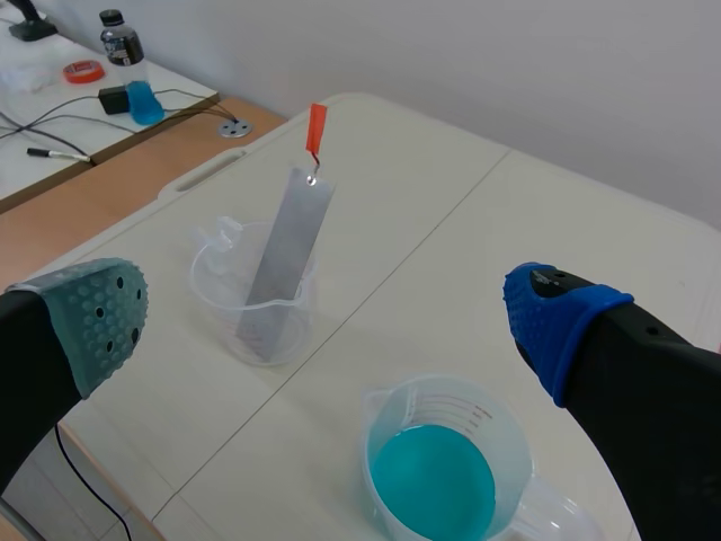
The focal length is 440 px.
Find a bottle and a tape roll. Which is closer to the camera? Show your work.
Bottle: pixel (125, 73), depth ≈ 90.7 cm
Tape roll: pixel (80, 71), depth ≈ 111.0 cm
Depths: 90.7 < 111.0
Answer: bottle
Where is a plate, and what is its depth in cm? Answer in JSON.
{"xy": [283, 255], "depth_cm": 34.1}
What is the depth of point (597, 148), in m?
0.638
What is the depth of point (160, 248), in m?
0.444
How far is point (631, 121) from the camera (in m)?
0.587
